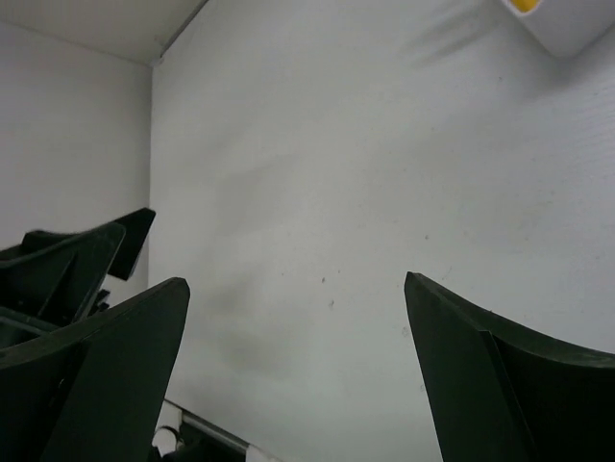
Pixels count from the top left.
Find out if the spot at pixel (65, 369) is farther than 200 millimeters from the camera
No
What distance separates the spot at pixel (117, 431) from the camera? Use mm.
95 millimeters
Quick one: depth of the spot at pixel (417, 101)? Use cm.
33.0 centimeters
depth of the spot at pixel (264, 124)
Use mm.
502 millimeters
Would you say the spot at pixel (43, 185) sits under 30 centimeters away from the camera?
No
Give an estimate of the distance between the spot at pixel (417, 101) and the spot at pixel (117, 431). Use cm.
32.1 centimeters
